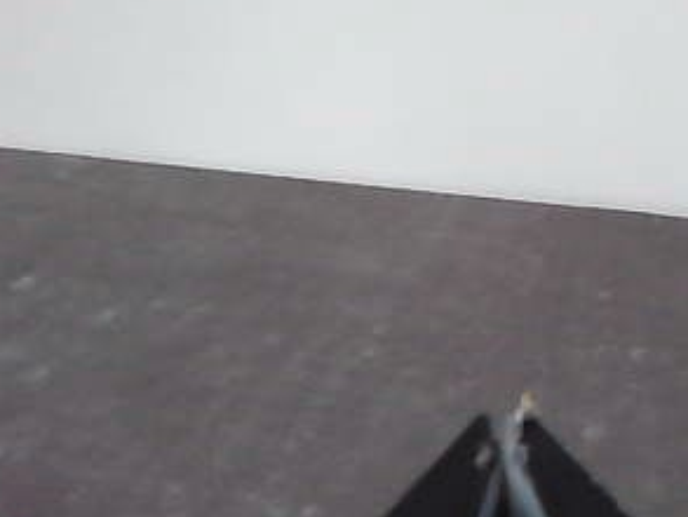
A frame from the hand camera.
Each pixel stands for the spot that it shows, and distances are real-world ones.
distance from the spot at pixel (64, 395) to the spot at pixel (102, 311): 9.0 cm.
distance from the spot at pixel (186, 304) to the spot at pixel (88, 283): 7.6 cm.
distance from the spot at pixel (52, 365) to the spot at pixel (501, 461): 59.4 cm.
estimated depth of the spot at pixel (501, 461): 11.3 cm.
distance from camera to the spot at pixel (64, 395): 64.5 cm.
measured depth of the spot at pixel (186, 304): 72.5 cm.
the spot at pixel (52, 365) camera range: 67.5 cm.
